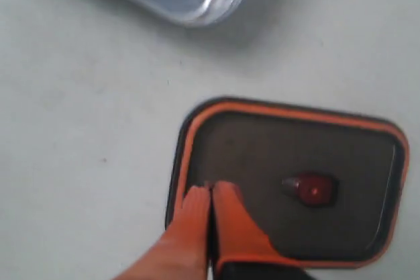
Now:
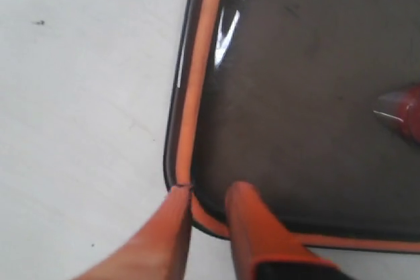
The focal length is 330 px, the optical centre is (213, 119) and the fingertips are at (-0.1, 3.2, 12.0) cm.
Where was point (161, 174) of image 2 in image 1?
[161, 220]
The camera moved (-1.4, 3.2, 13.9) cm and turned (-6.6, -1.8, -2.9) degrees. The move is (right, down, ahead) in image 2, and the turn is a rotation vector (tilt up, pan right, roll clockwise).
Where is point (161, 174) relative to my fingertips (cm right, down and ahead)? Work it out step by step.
Same point in image 1: (161, 220)
Lens distortion: small, but the shift is too small to rely on once the turn is undone
Depth ≈ 15.5 cm
Right of the camera = (x - centre x) · depth / focal length = (161 - 213) · 15.5 / 330 = -2.4 cm
Down from the camera = (y - centre y) · depth / focal length = (174 - 119) · 15.5 / 330 = 2.6 cm
Offset = (right, down, depth) - fingertips = (-2.4, 2.6, 15.5) - (-0.1, 3.2, 12.0) = (-2.3, -0.6, 3.5) cm
Between the fingers? no
